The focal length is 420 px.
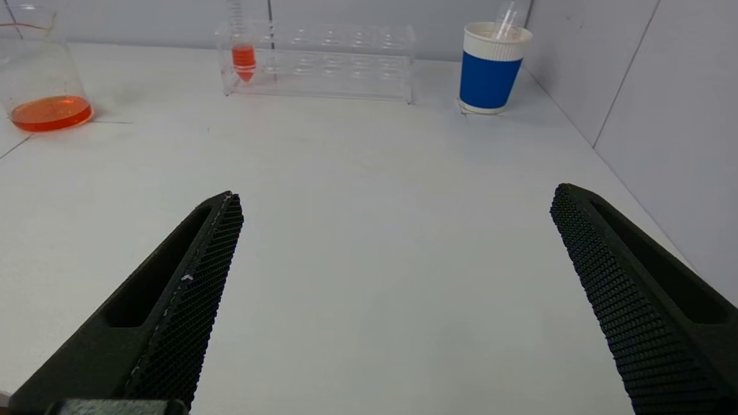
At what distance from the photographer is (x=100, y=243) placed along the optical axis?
30.0 cm

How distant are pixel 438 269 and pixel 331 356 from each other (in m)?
0.103

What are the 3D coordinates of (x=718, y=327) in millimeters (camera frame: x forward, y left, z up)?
(74, -63, -22)

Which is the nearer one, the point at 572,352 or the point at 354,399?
the point at 354,399

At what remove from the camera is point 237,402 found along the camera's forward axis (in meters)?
0.212

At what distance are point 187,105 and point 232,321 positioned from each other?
13.03 inches

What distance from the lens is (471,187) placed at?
38.3cm

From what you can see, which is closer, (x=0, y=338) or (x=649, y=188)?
(x=0, y=338)

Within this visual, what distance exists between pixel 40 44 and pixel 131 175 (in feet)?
0.503

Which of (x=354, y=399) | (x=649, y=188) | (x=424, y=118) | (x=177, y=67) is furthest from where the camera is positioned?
(x=177, y=67)

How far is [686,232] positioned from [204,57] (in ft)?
2.067

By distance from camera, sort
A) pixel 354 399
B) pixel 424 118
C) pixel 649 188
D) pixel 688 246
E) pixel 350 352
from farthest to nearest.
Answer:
pixel 424 118 → pixel 649 188 → pixel 688 246 → pixel 350 352 → pixel 354 399

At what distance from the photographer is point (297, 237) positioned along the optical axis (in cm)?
31.8

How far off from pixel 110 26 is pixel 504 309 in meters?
0.712

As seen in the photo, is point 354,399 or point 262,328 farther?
point 262,328

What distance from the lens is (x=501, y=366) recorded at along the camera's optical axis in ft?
0.781

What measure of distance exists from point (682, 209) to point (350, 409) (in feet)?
0.992

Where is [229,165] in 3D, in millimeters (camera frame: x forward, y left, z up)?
(391, 132, 39)

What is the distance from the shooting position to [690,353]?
0.233 feet

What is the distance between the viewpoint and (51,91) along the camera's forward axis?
0.410m

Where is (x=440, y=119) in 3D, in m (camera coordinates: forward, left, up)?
(0.492, -0.084, 0.104)

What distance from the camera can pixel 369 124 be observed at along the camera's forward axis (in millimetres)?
473

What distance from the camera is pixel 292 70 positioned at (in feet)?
1.844
